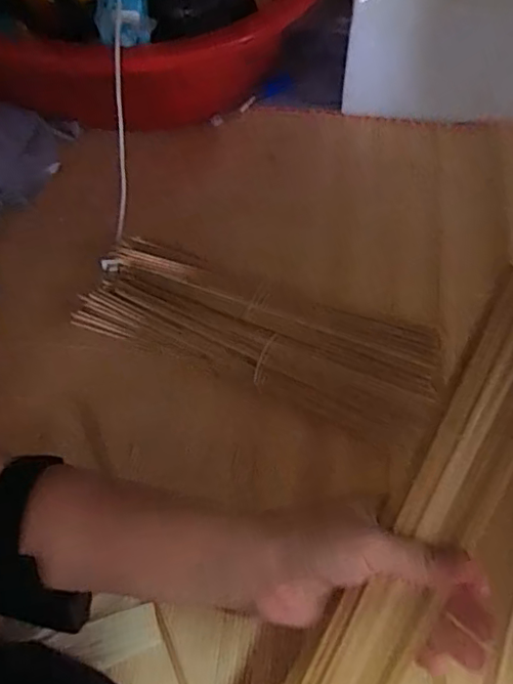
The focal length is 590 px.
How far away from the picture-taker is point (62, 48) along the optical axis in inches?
25.74

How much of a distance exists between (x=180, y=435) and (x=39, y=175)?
1.349 feet

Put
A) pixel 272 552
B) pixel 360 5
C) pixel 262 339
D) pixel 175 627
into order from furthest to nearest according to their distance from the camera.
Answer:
pixel 360 5 → pixel 262 339 → pixel 175 627 → pixel 272 552

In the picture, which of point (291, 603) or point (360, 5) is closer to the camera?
point (291, 603)

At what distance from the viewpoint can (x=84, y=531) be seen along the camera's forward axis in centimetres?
33.7

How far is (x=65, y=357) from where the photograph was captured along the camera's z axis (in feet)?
1.977

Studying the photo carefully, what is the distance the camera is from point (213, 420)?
557 millimetres

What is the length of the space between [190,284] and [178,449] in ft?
0.576

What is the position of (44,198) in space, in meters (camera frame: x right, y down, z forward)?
(-0.265, -0.180, 0.744)

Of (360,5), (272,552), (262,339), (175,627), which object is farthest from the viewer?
(360,5)

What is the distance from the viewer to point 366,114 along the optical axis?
785 mm

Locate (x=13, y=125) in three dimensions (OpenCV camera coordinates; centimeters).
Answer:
(-31.5, -28.1, 76.9)

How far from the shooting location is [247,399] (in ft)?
1.837

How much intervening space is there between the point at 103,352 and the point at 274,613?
348 mm

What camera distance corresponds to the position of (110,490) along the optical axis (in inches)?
13.74

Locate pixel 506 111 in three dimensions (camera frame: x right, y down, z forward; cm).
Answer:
(32.1, -29.6, 75.4)

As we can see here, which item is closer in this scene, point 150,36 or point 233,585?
point 233,585

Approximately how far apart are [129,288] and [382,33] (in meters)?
0.430

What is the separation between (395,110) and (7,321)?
549mm

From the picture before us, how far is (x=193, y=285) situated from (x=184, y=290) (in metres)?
0.010

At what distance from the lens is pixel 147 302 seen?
2.019 ft

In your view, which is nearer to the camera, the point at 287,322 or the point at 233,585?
the point at 233,585

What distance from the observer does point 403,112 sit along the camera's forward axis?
776mm
